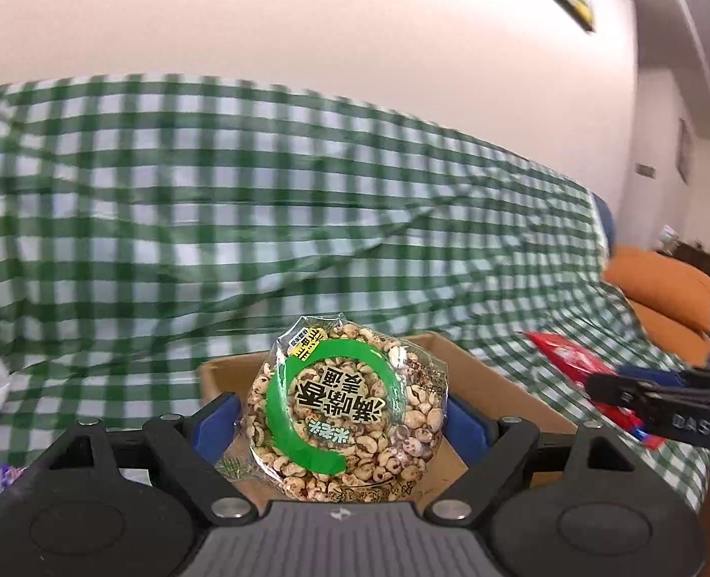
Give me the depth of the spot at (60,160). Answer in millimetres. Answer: 377 millimetres.
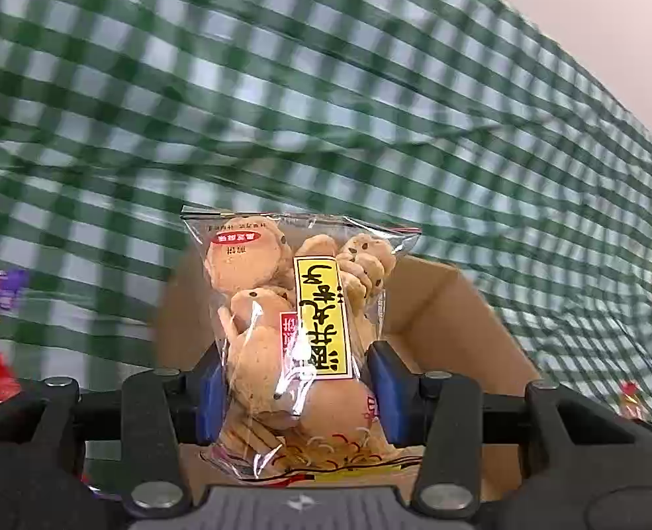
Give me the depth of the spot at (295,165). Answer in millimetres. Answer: 621 millimetres.
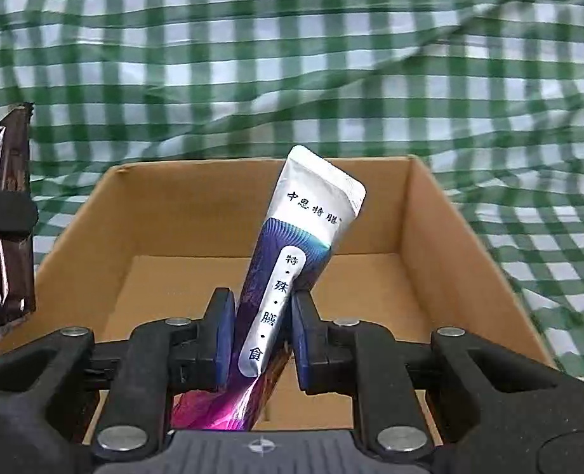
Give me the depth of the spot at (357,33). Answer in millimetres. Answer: 593 millimetres.
